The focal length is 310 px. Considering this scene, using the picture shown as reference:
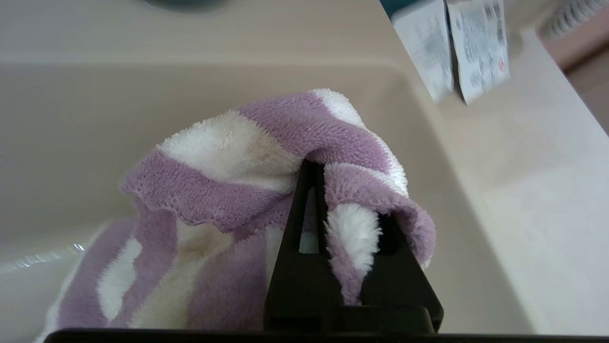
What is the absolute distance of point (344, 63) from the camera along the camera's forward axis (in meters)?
0.217

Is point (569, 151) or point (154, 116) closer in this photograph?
point (154, 116)

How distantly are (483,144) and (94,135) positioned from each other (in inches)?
13.24

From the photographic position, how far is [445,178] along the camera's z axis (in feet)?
0.711

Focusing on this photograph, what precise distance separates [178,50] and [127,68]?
2.7cm

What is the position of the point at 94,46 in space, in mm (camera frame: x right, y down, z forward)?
(-100, -61, 146)

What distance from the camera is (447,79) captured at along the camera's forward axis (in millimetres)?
329

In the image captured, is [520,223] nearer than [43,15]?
No

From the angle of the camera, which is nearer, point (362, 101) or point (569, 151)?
point (362, 101)

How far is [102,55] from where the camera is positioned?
146mm

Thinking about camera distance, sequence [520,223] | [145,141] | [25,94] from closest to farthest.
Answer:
[25,94] → [145,141] → [520,223]

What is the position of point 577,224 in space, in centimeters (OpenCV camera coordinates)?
(29.0, 5.2, 32.4)

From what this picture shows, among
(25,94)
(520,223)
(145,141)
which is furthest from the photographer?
(520,223)

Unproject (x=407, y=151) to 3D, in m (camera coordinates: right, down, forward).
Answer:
(0.074, -0.017, 0.223)

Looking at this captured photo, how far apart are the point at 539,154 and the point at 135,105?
40.4 cm

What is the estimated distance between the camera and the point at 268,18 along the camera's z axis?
0.197 meters

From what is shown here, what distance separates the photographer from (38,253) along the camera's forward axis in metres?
0.192

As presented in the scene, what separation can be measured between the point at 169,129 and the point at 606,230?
0.451 meters

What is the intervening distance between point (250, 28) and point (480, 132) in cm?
26.3

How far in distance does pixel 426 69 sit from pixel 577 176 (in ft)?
0.765

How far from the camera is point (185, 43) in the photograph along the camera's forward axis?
16.6cm

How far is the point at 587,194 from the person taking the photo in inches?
13.97

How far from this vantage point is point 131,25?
157mm
